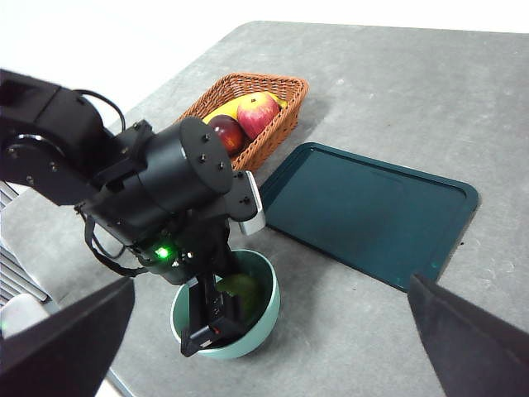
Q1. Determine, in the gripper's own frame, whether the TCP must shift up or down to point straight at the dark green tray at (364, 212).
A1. Down

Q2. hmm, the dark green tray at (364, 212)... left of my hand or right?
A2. Right

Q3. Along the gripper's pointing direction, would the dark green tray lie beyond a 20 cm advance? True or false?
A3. True

